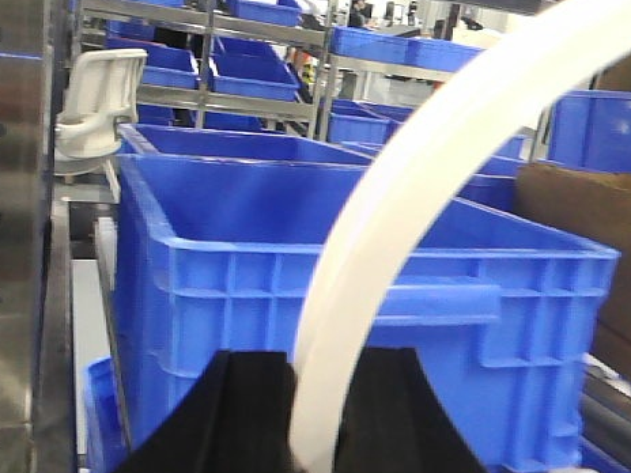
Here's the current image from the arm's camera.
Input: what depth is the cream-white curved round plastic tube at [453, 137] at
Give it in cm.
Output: 9.3 cm.
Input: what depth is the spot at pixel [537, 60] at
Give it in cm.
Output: 9.4 cm.
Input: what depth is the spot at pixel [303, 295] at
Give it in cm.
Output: 38.7 cm.
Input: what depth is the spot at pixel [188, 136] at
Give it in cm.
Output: 116.1 cm.
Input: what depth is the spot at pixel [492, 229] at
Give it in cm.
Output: 59.9 cm.
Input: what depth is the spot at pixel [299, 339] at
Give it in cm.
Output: 10.4 cm.
